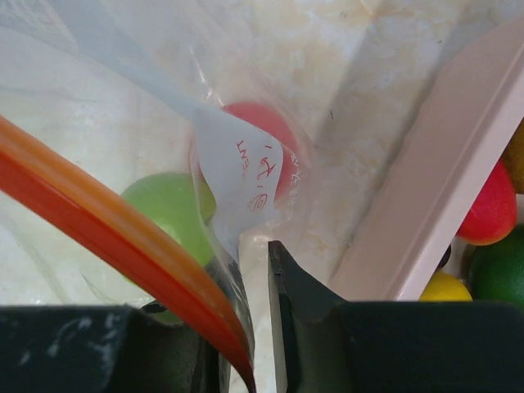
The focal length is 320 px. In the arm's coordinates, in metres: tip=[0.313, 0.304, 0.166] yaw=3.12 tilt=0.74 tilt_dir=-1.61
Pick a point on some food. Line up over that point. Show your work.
Food: pixel (164, 196)
Where the gripper would land: (252, 199)
Offset right in the image ≈ -0.053 m
Offset up in the image ≈ 0.015 m
Image right, in the arm's axes = (cos(yaw), sin(yaw)) = (cos(3.12), sin(3.12)) = (-1.000, 0.022)
Image up, in the arm's axes = (-sin(yaw), cos(yaw)) = (-0.022, -1.000)
Move = offset right * image right + offset up * image up = -0.053 * (-1.000, 0.022) + 0.015 * (-0.022, -1.000) = (0.053, -0.016) m
Target = tip + move = (0.313, 0.304) + (0.053, -0.016) = (0.366, 0.288) m
Distance to move = sqrt(0.053^2 + (-0.016)^2) = 0.055 m
Lined up already (within 0.02 m)? 0.055 >= 0.02, so no
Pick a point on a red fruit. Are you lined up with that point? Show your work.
Red fruit: pixel (490, 220)
Where the gripper would land: (252, 199)
Offset right in the image ≈ 0.182 m
Offset up in the image ≈ -0.007 m
Image right, in the arm's axes = (cos(yaw), sin(yaw)) = (cos(3.12), sin(3.12)) = (-1.000, 0.022)
Image up, in the arm's axes = (-sin(yaw), cos(yaw)) = (-0.022, -1.000)
Move = offset right * image right + offset up * image up = 0.182 * (-1.000, 0.022) + (-0.007) * (-0.022, -1.000) = (-0.182, 0.011) m
Target = tip + move = (0.313, 0.304) + (-0.182, 0.011) = (0.131, 0.315) m
Distance to move = sqrt((-0.182)^2 + 0.011^2) = 0.182 m
Lined up (within 0.02 m)? 0.182 >= 0.02, so no
